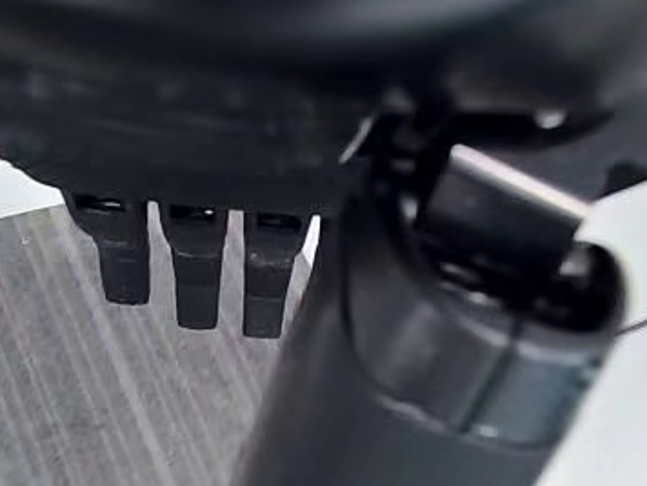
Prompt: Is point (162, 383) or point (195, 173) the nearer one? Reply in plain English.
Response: Between point (162, 383) and point (195, 173), the one closer to the camera is point (195, 173).

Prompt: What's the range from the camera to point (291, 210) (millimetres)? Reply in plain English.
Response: Relative to the camera, point (291, 210) sits at a depth of 81 millimeters.

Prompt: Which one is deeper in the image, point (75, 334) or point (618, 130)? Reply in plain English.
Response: Of point (618, 130) and point (75, 334), the more remote from the camera is point (75, 334).

